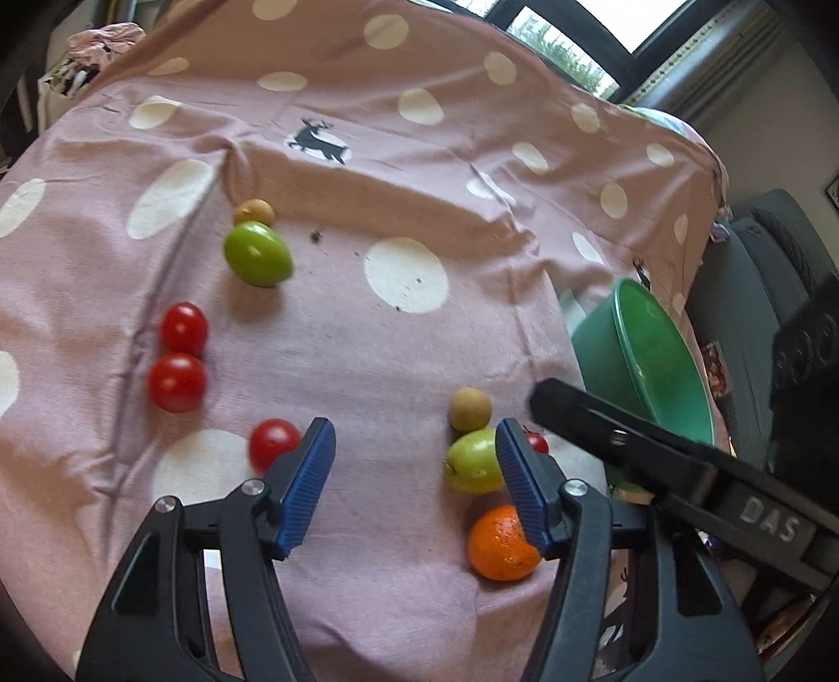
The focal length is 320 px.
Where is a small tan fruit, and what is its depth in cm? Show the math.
Position in the image: (470, 406)
Edge pixels: (449, 409), (492, 409)
Span in pixels = 492 − 449 = 43 px
Physical span ≈ 2.5 cm
Distance = focal length × physical span / span in pixels = 320 × 2.5 / 43 = 18.6 cm
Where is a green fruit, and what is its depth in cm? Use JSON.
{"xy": [257, 254], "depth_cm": 15.7}
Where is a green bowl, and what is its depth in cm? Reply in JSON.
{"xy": [616, 370], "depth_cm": 18.9}
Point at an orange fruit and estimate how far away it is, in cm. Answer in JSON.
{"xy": [499, 552], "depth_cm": 12.9}
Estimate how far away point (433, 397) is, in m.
0.19
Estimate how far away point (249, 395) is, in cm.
14.5
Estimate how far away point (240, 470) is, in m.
0.13
